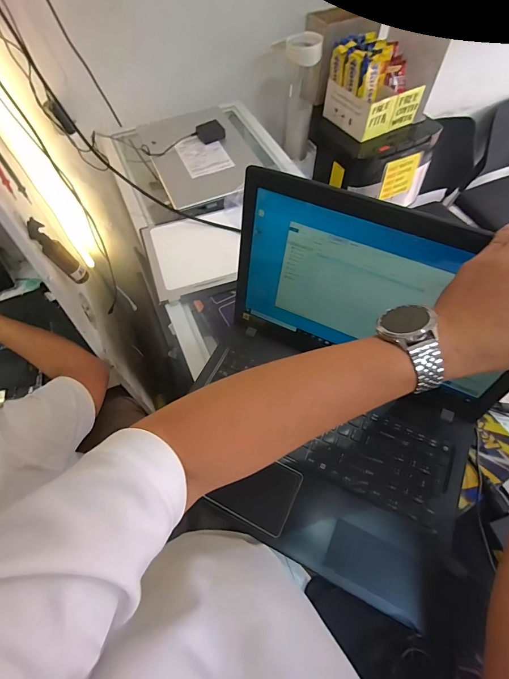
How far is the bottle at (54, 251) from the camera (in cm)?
68.0
